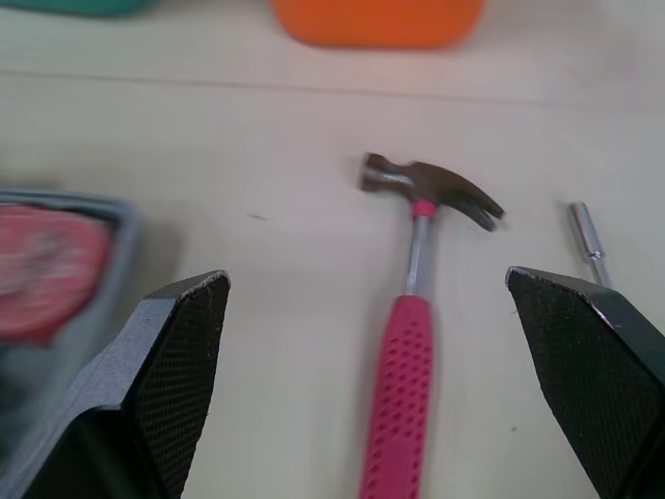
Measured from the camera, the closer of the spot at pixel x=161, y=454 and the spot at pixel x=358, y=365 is the spot at pixel x=161, y=454.
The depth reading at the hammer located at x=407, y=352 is 167 mm.
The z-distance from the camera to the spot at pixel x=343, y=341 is 172 mm.
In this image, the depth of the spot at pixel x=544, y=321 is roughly 85 mm.
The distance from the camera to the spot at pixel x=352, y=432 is 154 mm.
